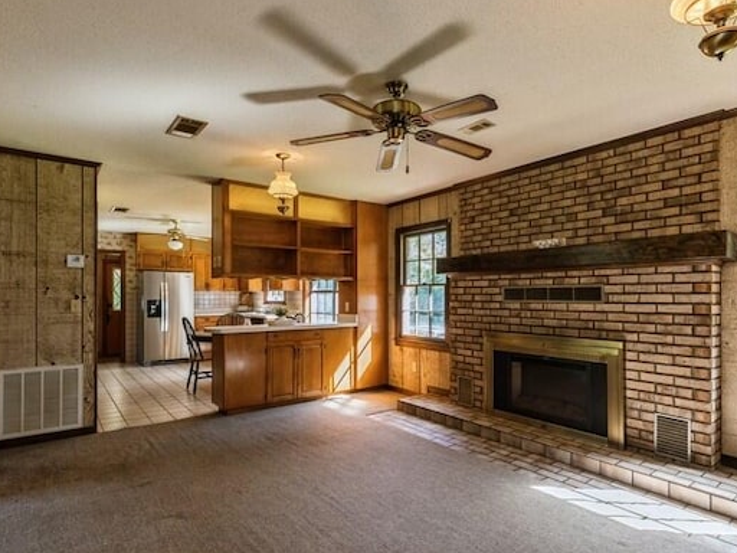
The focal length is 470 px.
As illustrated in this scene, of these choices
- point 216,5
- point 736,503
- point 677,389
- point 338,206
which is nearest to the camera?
point 216,5

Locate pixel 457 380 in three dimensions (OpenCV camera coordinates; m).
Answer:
(0.97, 1.14, 5.13)

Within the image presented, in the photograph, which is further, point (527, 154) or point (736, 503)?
point (527, 154)

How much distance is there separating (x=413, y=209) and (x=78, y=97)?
154 inches

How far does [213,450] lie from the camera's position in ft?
13.0

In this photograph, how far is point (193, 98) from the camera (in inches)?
122

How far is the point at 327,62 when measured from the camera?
2.60 metres

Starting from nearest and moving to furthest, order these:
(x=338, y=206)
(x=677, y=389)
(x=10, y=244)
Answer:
(x=677, y=389)
(x=10, y=244)
(x=338, y=206)

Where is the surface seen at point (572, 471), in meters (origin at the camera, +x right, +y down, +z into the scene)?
(1.51, 1.44, 3.44)

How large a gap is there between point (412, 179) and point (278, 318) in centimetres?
274

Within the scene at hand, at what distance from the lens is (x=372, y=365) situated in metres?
6.30

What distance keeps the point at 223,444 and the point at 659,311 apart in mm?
3687

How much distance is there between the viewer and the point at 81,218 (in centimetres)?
448

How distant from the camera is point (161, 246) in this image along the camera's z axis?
9.40 m

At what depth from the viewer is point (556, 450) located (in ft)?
12.0

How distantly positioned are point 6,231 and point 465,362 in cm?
445

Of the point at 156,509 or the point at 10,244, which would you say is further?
the point at 10,244

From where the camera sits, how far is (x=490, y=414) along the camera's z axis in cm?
465

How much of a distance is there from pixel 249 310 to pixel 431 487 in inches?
286

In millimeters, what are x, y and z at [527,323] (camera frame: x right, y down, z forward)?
(1517, 447, 4467)

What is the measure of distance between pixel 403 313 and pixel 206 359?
4288mm

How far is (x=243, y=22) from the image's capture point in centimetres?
225

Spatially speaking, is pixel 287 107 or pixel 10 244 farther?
pixel 10 244
